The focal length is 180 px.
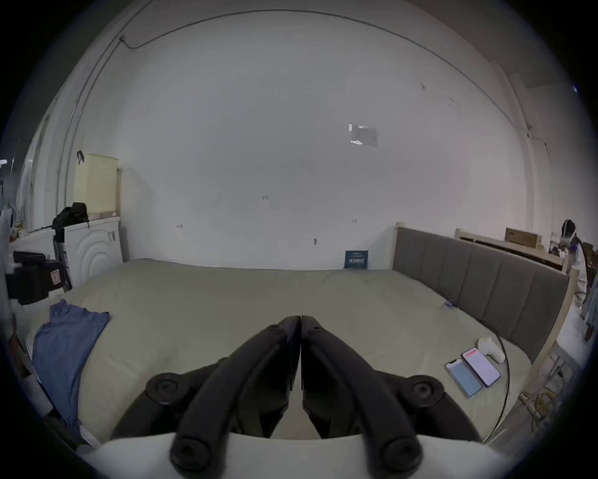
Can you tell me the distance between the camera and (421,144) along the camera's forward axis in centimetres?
111.8

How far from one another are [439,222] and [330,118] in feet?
4.13

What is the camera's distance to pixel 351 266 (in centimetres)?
123.3

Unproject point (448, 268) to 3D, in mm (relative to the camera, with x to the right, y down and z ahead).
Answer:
(704, 137, 636)

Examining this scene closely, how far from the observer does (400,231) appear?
1099 millimetres

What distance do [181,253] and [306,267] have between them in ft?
3.00

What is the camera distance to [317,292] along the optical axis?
0.81 meters

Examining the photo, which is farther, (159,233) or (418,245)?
(159,233)

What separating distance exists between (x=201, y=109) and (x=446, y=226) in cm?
225.0

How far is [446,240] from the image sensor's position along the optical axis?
0.67m

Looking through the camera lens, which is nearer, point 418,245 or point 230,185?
point 418,245

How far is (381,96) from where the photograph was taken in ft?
3.37

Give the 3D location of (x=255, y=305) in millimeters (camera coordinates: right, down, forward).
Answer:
(-177, 265, 670)

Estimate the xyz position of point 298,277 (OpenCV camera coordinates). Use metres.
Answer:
(-0.005, 0.216, 1.005)

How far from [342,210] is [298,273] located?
511 mm

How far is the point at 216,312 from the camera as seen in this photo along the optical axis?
0.59m

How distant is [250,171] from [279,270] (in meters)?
0.67

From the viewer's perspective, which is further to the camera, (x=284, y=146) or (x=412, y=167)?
(x=412, y=167)

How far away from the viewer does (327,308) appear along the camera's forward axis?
667 millimetres

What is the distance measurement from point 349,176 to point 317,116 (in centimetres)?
49.1

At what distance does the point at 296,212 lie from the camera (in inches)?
44.90

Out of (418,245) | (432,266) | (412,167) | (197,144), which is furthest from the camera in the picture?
(412,167)

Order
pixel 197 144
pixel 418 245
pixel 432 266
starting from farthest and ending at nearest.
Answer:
pixel 197 144, pixel 418 245, pixel 432 266
